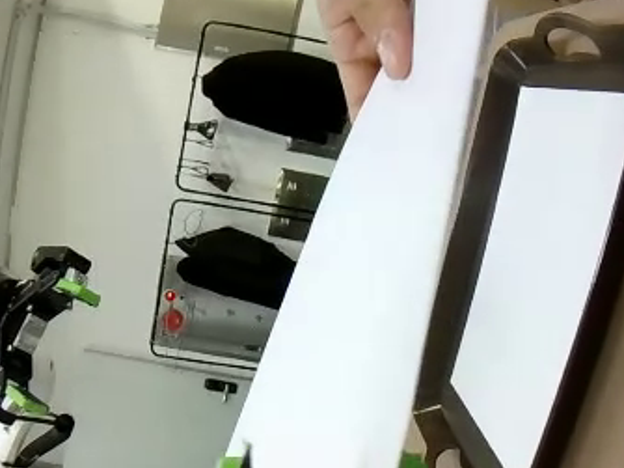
camera depth of pixel (162, 211) = 4259 mm
more distant: pixel (222, 385) or pixel (461, 379) = pixel (222, 385)
distant one of pixel (617, 424), pixel (587, 107) = pixel (587, 107)
camera-to-pixel (231, 13) distance = 4033 mm
distance camera to pixel (501, 278) = 576 mm
3D distance between pixel (501, 278) and pixel (222, 385) = 4123 mm
true distance pixel (162, 211) to pixel (231, 13) = 1329 mm
